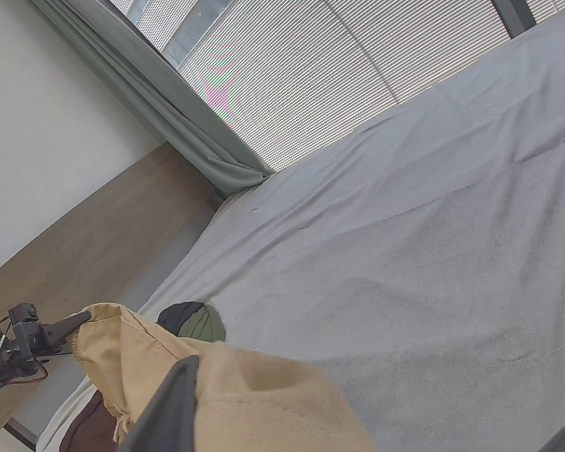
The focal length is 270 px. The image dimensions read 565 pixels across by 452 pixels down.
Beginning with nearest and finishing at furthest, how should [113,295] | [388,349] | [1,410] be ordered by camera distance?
[388,349] < [1,410] < [113,295]

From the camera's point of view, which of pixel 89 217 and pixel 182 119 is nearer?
pixel 89 217

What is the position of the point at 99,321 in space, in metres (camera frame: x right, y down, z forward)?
(-0.228, 0.129, 0.281)

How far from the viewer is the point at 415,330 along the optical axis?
0.311 m

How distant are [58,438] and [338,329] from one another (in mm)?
780

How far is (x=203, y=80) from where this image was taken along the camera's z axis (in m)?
1.215

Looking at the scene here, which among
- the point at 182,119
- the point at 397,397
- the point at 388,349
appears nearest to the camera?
the point at 397,397

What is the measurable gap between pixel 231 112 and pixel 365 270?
3.685 ft

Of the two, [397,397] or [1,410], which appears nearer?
[397,397]

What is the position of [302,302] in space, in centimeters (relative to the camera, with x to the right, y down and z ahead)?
(3.8, 13.3, 47.4)

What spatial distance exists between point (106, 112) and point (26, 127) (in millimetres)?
451

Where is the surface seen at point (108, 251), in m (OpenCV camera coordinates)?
(-0.688, 0.111, 0.921)

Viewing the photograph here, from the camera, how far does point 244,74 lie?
1.166 meters

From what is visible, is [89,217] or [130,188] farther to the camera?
[130,188]

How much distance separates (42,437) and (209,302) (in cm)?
70.4

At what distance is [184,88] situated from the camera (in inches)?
44.76

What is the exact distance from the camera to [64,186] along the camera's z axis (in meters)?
0.886

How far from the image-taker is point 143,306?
2.954 feet

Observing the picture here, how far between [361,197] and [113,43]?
1363mm

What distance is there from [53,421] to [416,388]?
93.6cm

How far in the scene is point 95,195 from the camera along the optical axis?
94.9cm

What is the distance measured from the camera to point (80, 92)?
1.058 m

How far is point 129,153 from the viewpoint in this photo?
3.958 feet
